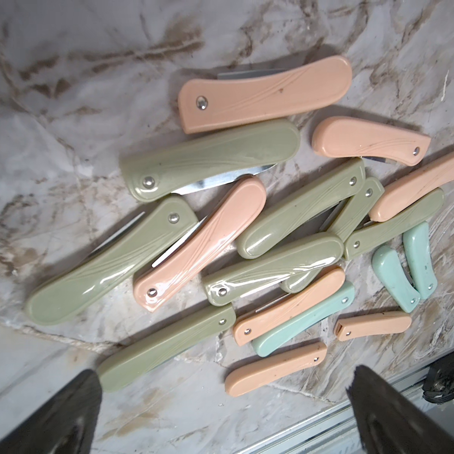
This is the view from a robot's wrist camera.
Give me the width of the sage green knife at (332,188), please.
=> Around 2.0 cm, I'd say.
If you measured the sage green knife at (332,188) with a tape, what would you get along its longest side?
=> It comes to about 9.9 cm.
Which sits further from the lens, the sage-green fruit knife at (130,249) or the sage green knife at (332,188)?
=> The sage green knife is more distant.
